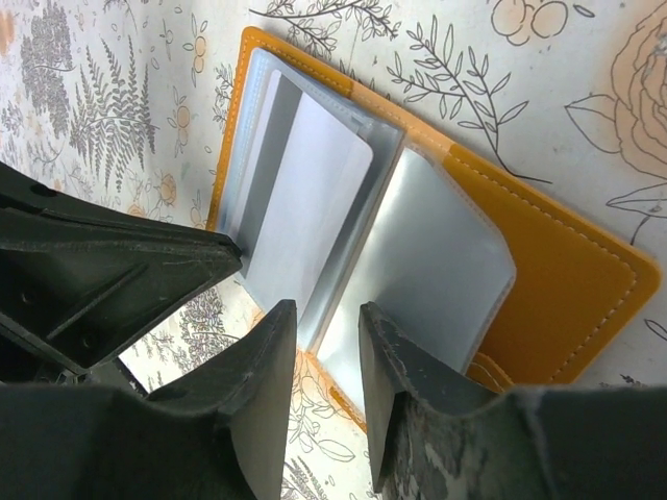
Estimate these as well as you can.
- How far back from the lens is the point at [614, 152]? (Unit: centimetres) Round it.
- approximately 10 cm
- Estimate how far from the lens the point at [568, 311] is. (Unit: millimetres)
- approximately 111 mm
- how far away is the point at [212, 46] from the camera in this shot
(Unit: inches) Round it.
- approximately 8 in
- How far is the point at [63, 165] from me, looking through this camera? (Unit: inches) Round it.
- approximately 15 in
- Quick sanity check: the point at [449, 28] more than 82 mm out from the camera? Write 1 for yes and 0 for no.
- 1
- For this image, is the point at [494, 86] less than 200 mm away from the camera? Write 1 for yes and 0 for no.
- 1
